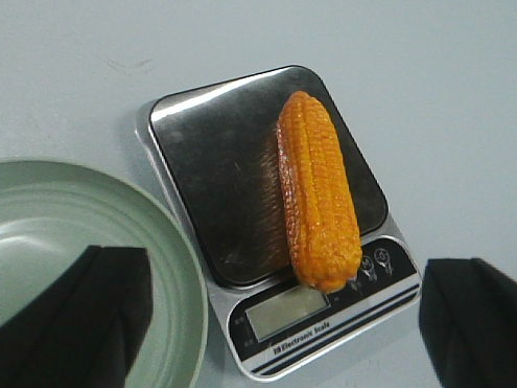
Determine the length of the corn. In mm, please.
130
Roughly how long would you say the scale is (mm)?
192
Edge to edge, how wide is the corn (mm)?
40
Distance of the plate from the lens (mm)?
317
